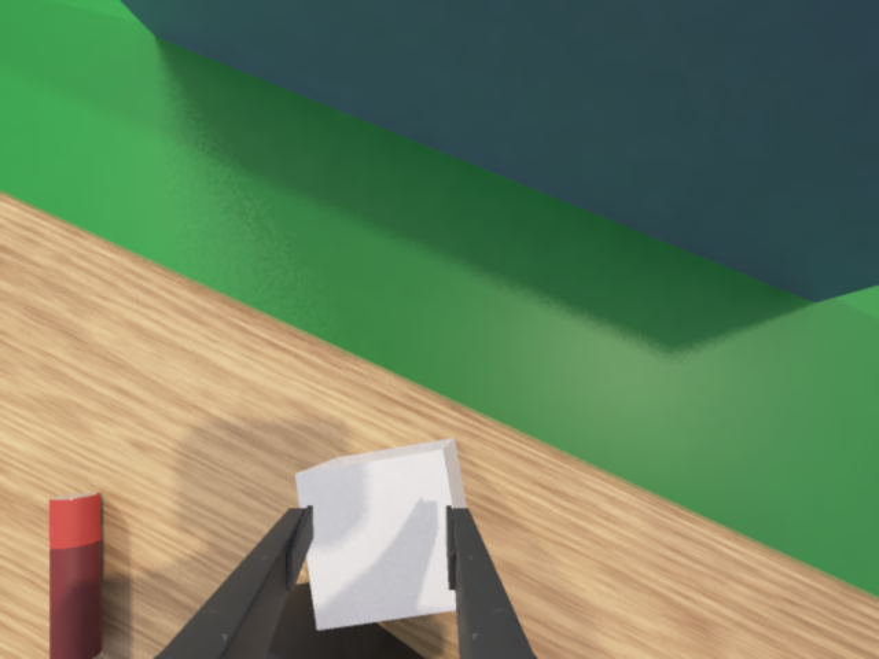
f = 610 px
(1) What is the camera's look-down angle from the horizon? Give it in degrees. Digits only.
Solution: 82
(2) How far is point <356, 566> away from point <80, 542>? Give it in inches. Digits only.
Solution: 3.9
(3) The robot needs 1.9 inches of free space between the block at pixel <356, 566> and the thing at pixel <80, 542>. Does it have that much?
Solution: yes
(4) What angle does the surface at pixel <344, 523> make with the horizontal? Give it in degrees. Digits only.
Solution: 0
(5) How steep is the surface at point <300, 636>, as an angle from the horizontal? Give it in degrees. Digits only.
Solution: 90
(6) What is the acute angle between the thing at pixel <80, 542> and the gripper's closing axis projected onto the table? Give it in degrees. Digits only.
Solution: 86
